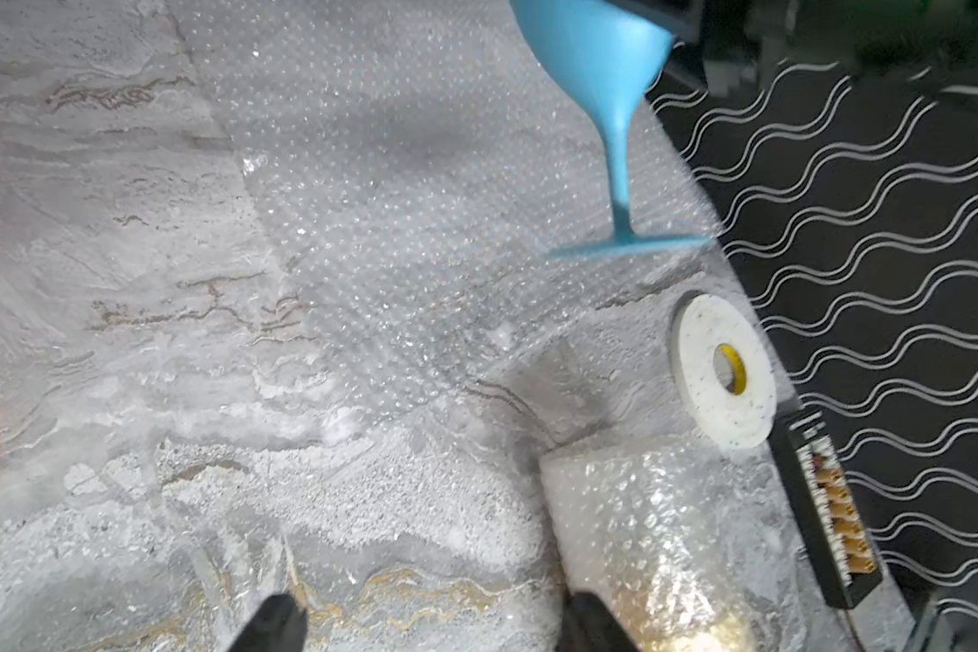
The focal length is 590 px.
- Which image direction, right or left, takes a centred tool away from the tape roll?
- left
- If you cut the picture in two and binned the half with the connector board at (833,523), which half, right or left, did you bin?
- right
